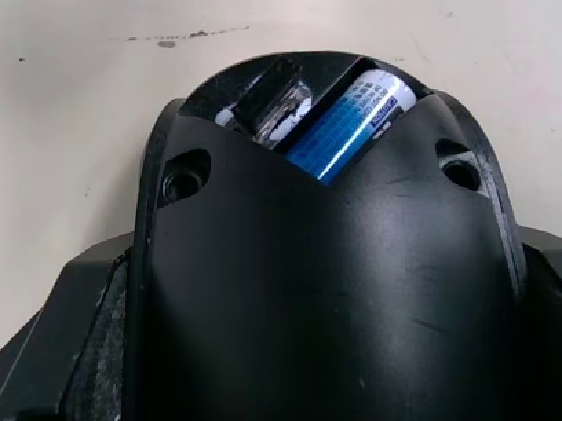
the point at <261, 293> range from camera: 7 centimetres
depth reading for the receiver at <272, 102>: 10 centimetres
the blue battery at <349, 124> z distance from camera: 9 centimetres
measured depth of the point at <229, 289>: 7 centimetres
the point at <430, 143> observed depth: 9 centimetres
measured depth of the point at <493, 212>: 8 centimetres
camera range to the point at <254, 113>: 9 centimetres
